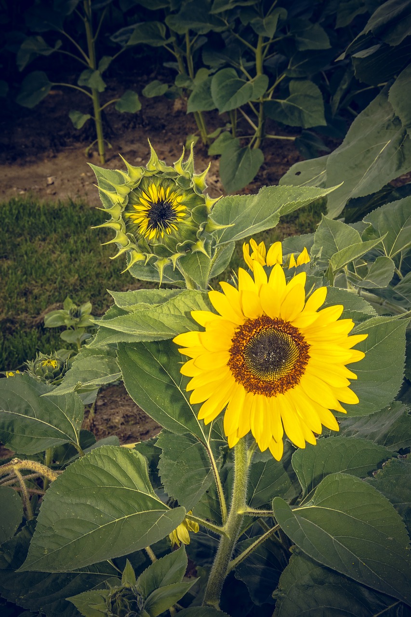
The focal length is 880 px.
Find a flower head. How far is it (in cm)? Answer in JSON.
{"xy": [270, 360], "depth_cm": 77.6}
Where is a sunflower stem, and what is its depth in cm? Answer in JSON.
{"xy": [229, 528], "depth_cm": 84.3}
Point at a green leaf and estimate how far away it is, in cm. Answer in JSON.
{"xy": [99, 512], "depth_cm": 76.9}
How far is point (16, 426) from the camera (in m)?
0.940
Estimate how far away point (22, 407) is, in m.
0.955
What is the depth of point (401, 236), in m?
1.025
